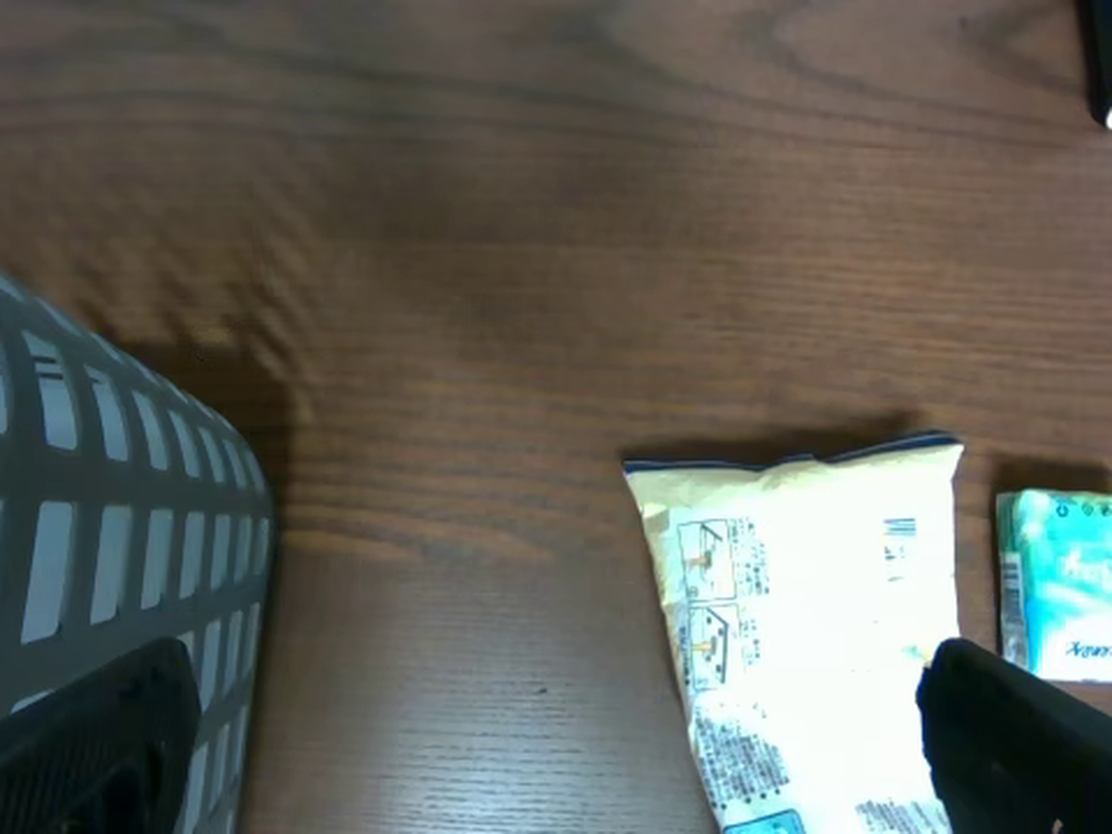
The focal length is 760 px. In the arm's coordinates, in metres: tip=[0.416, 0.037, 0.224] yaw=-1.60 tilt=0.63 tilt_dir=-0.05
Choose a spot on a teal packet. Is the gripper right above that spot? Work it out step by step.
Teal packet: at (1080, 610)
Where the gripper would land: (539, 588)
Error right in the image ≈ 0.211 m
Error up in the image ≈ -0.005 m
Image right, in the arm's axes = (cos(yaw), sin(yaw)) = (cos(-1.60), sin(-1.60)) = (-0.029, -1.000)
Image up, in the arm's axes = (-sin(yaw), cos(yaw)) = (1.000, -0.029)
Move = error right × image right + error up × image up = 0.211 × (-0.029, -1.000) + (-0.005) × (1.000, -0.029) = (-0.011, -0.211) m
Target = tip + move = (0.416, 0.037) + (-0.011, -0.211) = (0.405, -0.174) m
Distance to move = √((-0.011)² + (-0.211)²) = 0.211 m
Lined up (within 0.02 m)? 0.211 ≥ 0.02, so no
